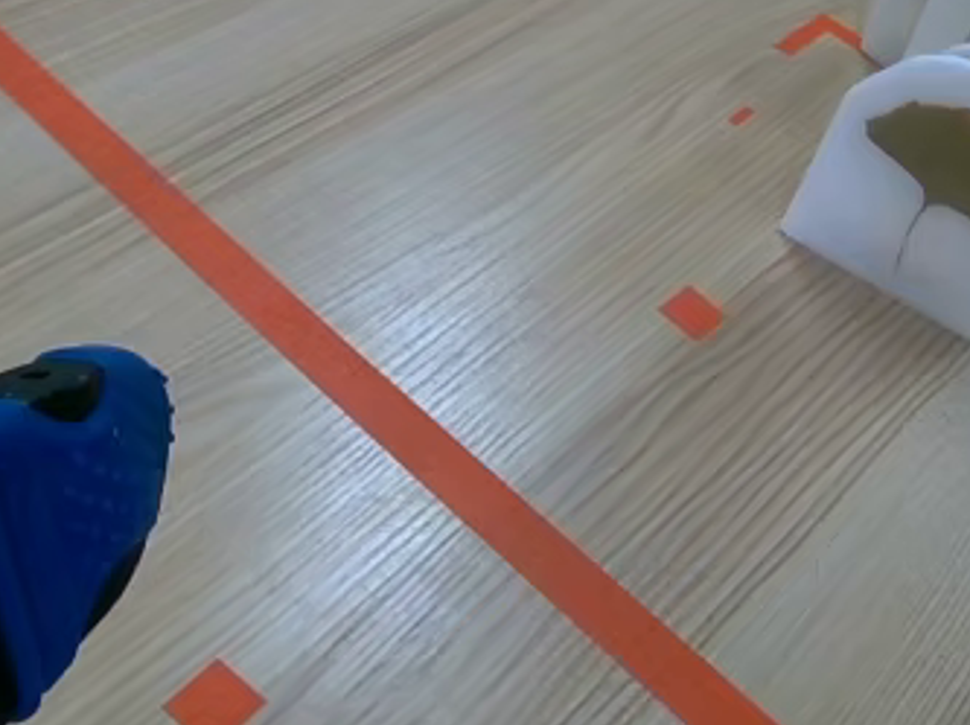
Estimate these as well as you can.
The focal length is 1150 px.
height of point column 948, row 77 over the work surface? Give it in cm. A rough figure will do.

9 centimeters

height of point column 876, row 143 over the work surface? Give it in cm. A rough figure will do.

6 centimeters

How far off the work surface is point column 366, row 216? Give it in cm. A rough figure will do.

0 centimeters

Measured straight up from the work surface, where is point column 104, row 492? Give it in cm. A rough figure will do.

23 centimeters

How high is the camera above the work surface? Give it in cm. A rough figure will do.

32 centimeters

